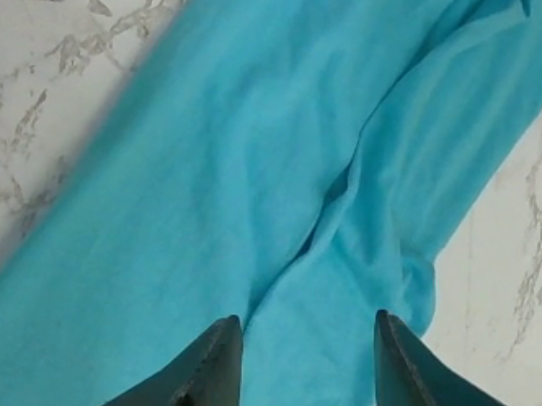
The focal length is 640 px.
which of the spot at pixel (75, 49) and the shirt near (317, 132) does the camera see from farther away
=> The shirt near (317, 132)
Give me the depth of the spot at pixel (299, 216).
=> 30.8 cm
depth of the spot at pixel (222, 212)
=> 28.4 cm
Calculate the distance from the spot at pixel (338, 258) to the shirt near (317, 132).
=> 6.4 cm
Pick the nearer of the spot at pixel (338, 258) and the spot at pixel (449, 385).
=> The spot at pixel (449, 385)
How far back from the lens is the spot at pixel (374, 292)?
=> 33.0 cm
